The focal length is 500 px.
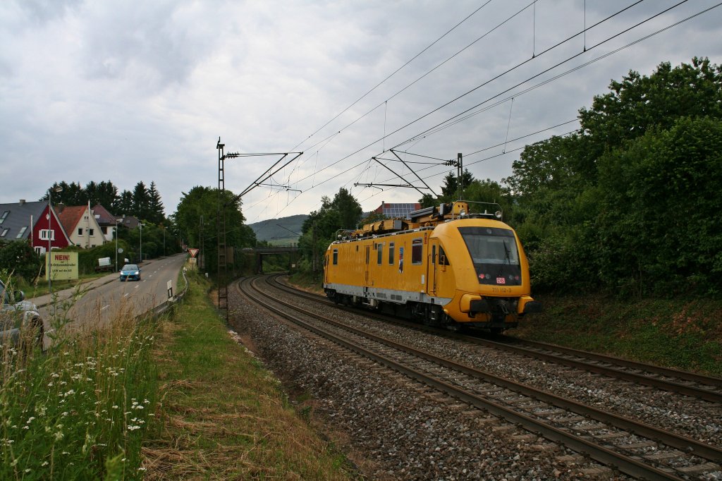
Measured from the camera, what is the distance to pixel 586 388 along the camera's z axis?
8.02m

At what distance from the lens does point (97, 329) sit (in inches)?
230

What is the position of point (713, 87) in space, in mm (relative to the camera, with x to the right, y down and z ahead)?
(15687, -6831, 22328)

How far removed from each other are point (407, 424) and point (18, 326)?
4756mm

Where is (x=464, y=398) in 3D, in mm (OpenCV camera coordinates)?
(1552, 2378, 7531)

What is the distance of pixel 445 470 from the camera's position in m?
5.41

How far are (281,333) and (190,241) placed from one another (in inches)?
2144

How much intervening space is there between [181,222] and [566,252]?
71332 mm

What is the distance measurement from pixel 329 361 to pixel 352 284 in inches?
443

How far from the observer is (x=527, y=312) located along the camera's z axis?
1316cm

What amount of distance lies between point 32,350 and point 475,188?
33407 mm

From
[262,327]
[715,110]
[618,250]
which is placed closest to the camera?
[618,250]

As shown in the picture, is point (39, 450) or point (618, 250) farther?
point (618, 250)

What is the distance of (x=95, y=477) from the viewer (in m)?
3.26

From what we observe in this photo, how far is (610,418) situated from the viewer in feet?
20.7

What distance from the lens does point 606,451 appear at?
5238 millimetres

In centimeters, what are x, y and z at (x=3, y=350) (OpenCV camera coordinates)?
(-298, 92, 417)

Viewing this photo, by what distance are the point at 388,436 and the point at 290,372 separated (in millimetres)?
5068

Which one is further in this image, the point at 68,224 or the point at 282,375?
the point at 68,224

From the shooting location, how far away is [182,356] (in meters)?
9.65

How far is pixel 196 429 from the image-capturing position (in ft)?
18.0

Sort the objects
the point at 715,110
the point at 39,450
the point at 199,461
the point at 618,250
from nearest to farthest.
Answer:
the point at 39,450 → the point at 199,461 → the point at 618,250 → the point at 715,110

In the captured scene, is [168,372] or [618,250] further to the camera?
[618,250]
